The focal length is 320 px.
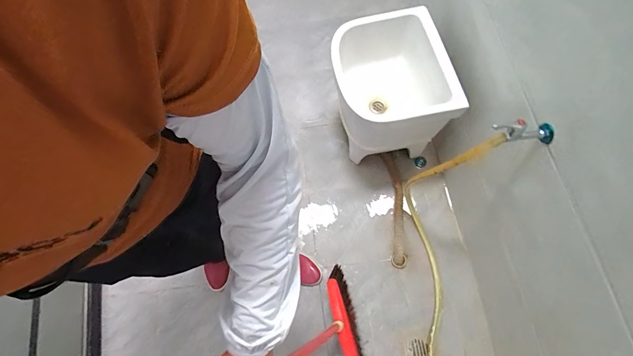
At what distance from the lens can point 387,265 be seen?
1.198 meters

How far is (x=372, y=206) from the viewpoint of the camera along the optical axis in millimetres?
1267

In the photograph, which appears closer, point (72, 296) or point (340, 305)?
point (340, 305)

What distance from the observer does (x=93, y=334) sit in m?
1.130

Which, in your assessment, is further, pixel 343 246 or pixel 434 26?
pixel 343 246

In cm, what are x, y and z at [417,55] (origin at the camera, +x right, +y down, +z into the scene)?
(34.0, -41.4, 106.8)

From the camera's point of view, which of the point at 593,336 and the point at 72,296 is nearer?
the point at 593,336

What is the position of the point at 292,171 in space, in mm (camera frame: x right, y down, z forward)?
(-24, -6, 320)

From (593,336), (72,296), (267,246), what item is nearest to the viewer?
(267,246)

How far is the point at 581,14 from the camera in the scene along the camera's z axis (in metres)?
0.774

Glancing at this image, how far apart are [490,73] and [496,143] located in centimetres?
52.7

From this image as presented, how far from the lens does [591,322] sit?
0.956 m

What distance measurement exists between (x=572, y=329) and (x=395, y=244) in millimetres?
591

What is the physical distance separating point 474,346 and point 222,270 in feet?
3.065

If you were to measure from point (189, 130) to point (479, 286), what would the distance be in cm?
130.7

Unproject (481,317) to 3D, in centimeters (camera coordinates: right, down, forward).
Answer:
(59.8, 50.5, 115.1)

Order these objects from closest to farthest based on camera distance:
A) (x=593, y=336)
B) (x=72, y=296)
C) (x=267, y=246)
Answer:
1. (x=267, y=246)
2. (x=593, y=336)
3. (x=72, y=296)

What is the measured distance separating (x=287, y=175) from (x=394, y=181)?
1012 mm

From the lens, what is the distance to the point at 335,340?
1.109m

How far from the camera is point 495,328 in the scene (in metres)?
1.184

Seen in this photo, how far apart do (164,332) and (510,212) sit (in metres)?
1.281

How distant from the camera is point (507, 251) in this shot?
1.116 metres

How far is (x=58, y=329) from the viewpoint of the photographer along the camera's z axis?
1.080 metres
